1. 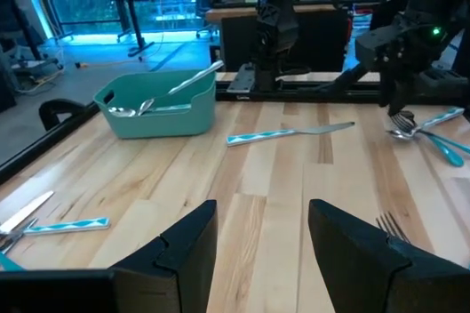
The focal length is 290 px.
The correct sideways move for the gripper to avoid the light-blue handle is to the right.
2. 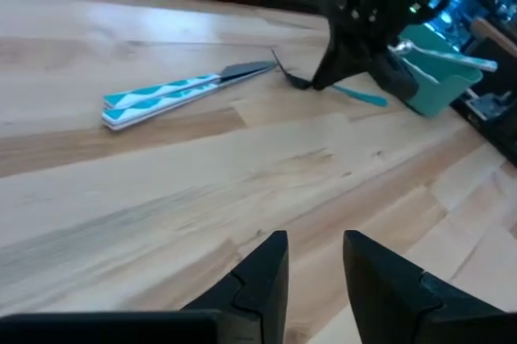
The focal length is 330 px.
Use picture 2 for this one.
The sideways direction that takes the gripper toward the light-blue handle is left.
